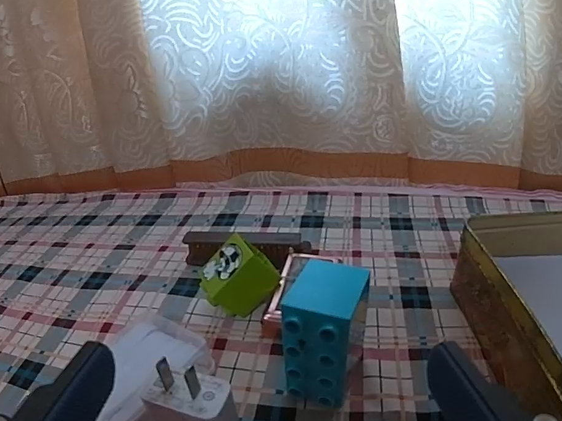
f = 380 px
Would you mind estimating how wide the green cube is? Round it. That'd be about 4 centimeters.
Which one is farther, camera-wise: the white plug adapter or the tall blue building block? The tall blue building block is the more distant one.
